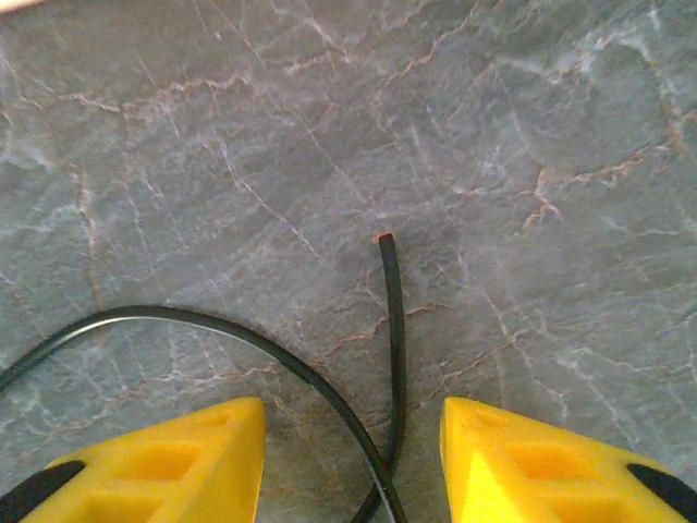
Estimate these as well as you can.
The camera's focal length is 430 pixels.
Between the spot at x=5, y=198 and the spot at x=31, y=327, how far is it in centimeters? 3.3 cm
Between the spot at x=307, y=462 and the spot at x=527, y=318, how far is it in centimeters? 5.9 cm
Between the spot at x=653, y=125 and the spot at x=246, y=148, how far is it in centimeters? 9.1 cm
